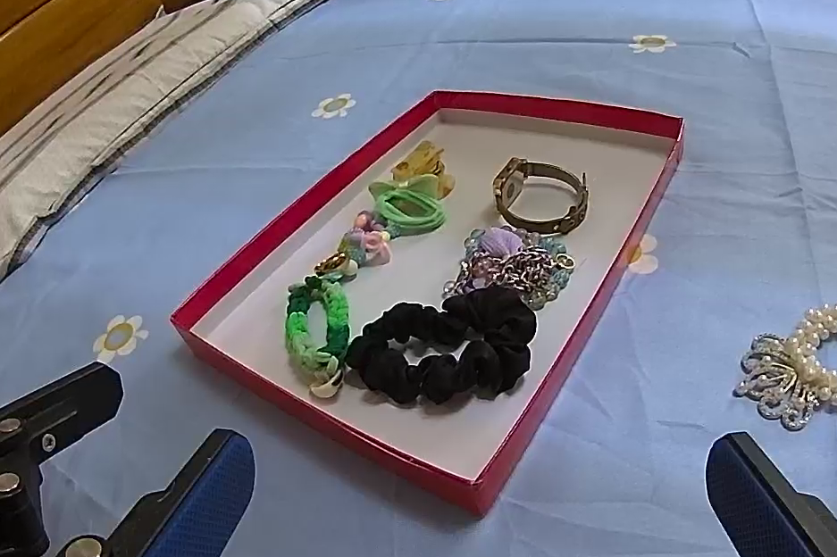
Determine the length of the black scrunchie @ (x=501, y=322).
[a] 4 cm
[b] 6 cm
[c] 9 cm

c

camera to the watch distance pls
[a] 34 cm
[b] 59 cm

a

